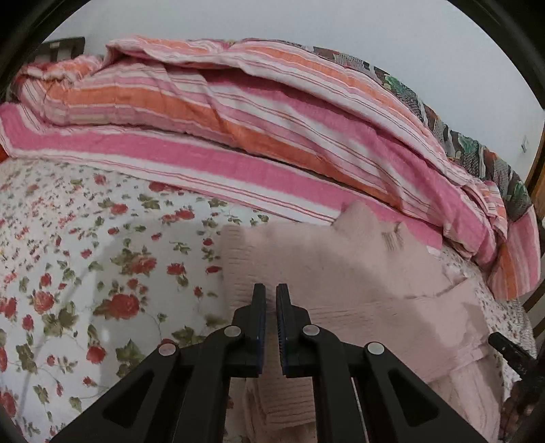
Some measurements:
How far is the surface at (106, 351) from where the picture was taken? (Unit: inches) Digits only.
3.2
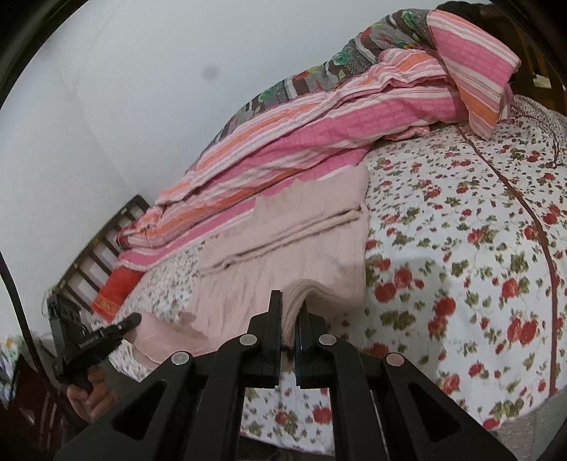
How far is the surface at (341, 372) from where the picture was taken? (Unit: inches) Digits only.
2.4
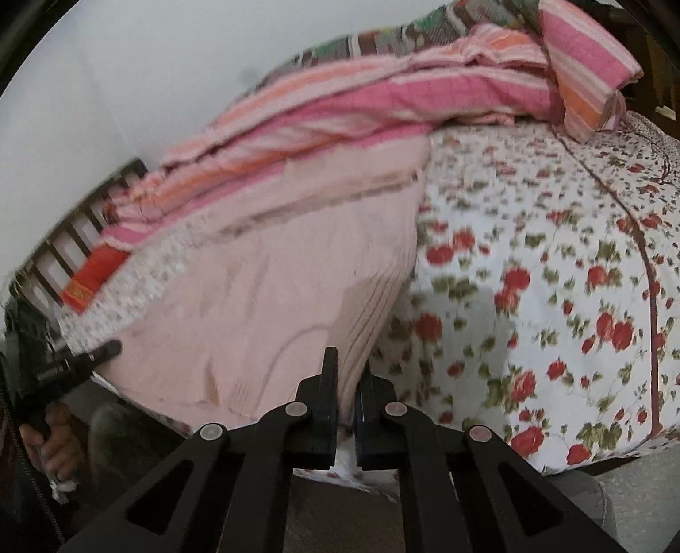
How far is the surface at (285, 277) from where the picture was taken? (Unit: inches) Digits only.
10.1
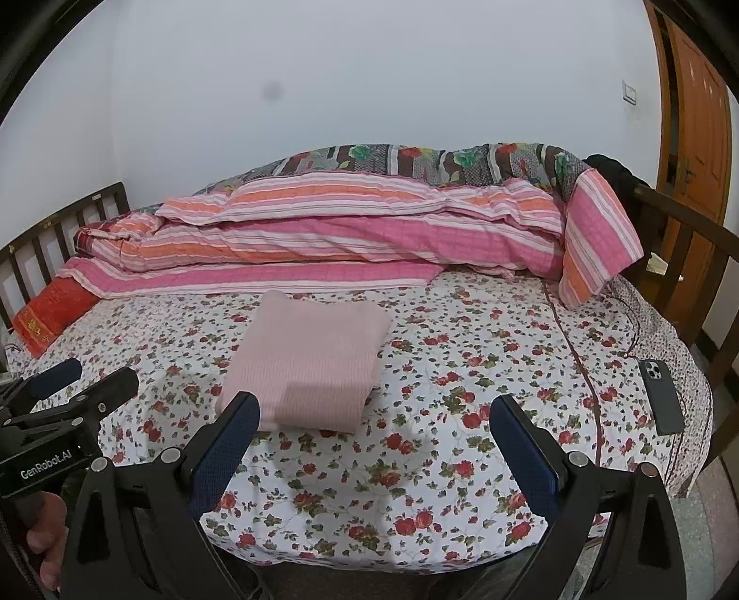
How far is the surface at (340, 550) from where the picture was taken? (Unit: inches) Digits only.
8.5
